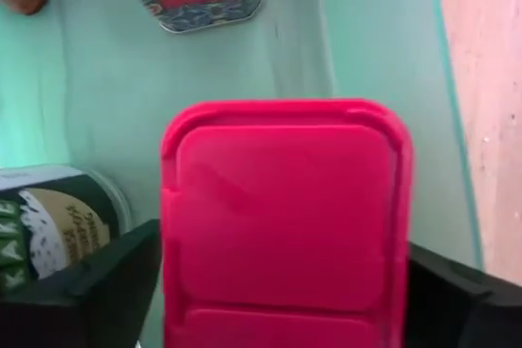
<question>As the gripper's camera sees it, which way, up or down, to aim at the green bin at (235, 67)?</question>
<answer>up</answer>
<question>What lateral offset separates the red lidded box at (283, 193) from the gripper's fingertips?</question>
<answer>right: 3 mm</answer>
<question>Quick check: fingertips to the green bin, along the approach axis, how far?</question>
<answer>approximately 48 mm</answer>
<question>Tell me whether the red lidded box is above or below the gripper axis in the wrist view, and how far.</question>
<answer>up: 27 mm</answer>
